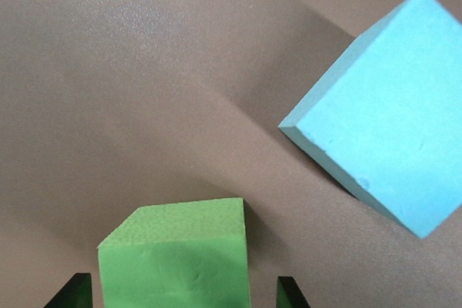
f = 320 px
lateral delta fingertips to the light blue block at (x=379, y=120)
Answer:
Right 7 centimetres.
